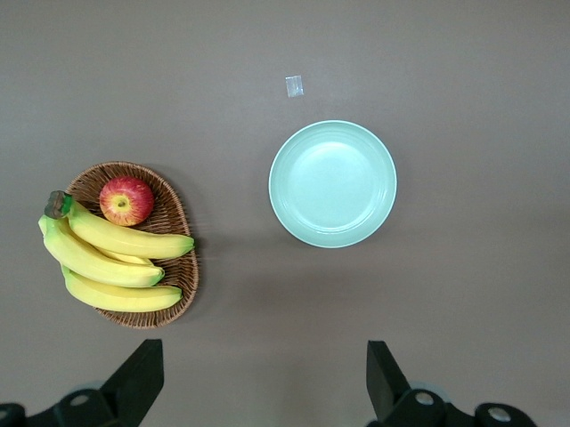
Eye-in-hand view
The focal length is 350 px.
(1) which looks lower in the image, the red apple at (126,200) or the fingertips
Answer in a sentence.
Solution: In the image, the fingertips appear lower than the red apple at (126,200).
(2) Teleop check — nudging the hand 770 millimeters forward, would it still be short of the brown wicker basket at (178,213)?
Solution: No
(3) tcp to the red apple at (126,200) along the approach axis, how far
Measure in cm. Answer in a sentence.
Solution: The forward offset of the red apple at (126,200) from the gripper's fingertips along the gripper's pointing direction is 34.2 centimeters.
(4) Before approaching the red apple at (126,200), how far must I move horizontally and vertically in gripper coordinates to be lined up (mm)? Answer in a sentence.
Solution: The in-plane displacement from the gripper axis to the red apple at (126,200) amounts to 226 millimeters left and 57 millimeters up.
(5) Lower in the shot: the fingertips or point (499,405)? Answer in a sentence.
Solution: In the shot, point (499,405) appears lower than the fingertips.
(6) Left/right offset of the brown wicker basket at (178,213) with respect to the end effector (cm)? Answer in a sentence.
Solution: Taken left-right from the claw, the brown wicker basket at (178,213) is located 16.3 centimeters left.
